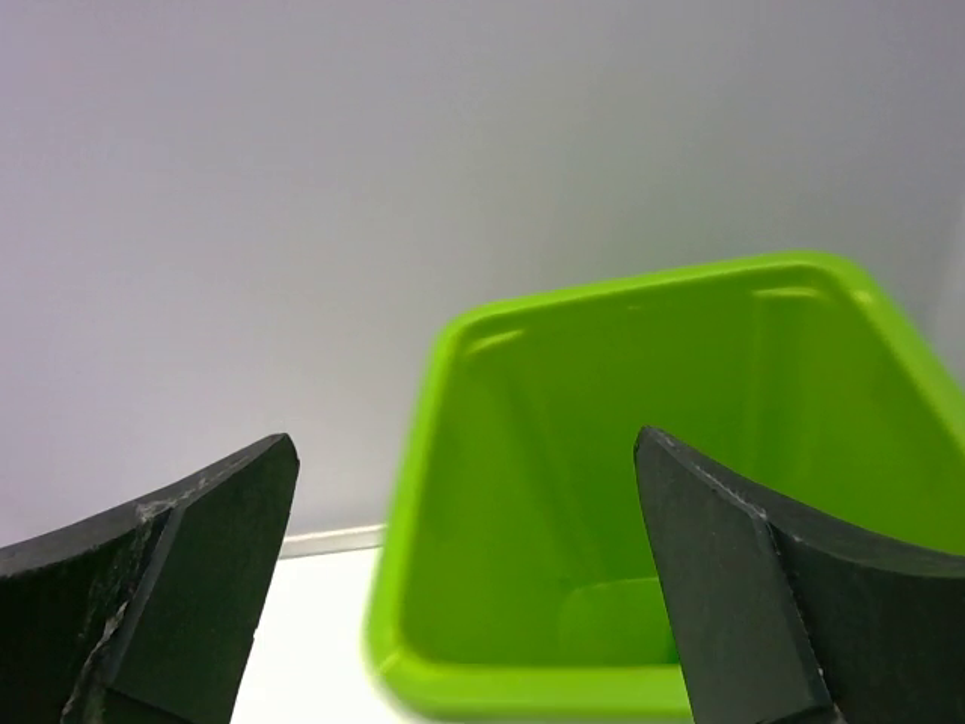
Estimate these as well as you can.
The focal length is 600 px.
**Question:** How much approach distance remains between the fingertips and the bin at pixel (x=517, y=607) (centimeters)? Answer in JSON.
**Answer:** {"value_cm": 5.1}

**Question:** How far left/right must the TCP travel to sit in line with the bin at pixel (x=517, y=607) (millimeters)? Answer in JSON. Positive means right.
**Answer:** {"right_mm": 27}

